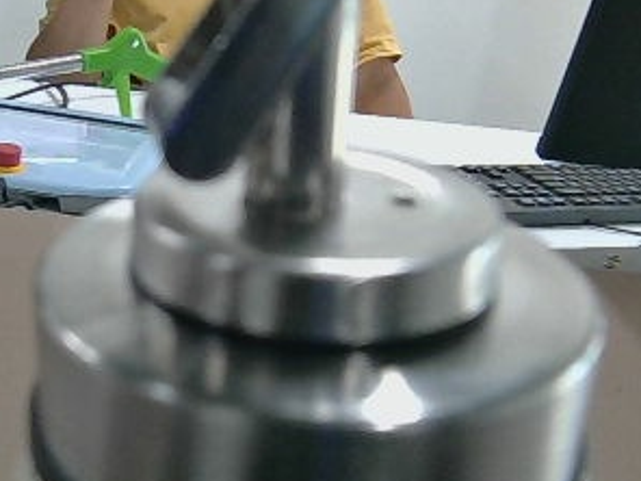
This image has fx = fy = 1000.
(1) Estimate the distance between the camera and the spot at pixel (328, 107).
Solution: 25.9 cm or so.
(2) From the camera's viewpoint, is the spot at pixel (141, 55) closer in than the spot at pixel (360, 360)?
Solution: no
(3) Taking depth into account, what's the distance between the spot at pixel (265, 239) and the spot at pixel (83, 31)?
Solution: I'd say 127.5 cm.
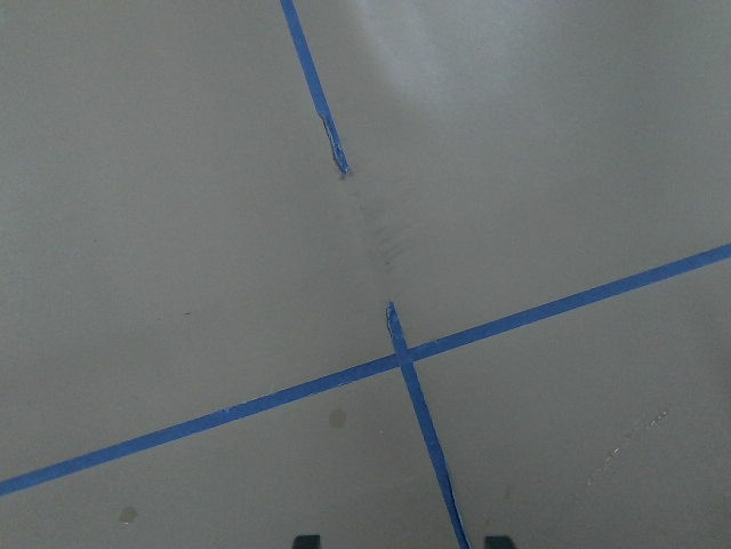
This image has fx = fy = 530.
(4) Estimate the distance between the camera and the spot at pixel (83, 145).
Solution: 41.9 cm or so.
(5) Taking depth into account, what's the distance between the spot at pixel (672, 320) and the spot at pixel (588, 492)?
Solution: I'd say 13.8 cm.
